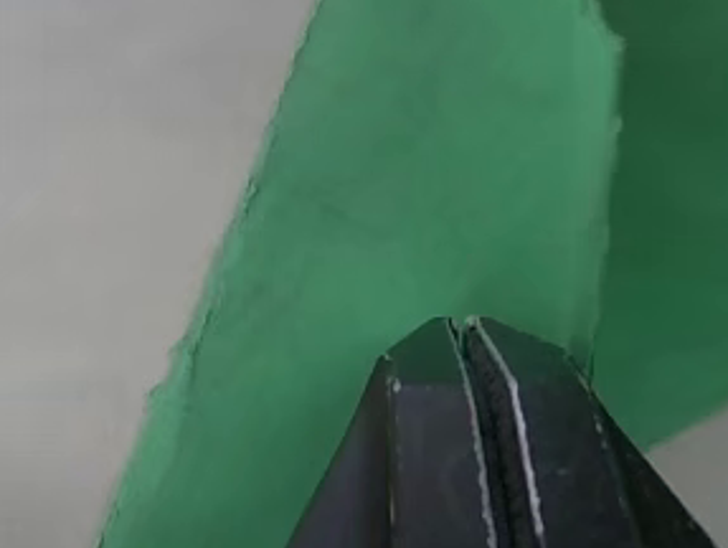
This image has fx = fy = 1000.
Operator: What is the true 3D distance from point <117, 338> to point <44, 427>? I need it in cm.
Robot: around 1.3 cm
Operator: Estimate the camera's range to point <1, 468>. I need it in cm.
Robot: around 10.5 cm
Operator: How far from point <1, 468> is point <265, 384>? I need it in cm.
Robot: around 2.9 cm
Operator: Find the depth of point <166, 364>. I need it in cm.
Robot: around 11.1 cm
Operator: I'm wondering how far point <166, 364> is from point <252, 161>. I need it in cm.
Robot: around 2.9 cm
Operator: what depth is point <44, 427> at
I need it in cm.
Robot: around 10.7 cm
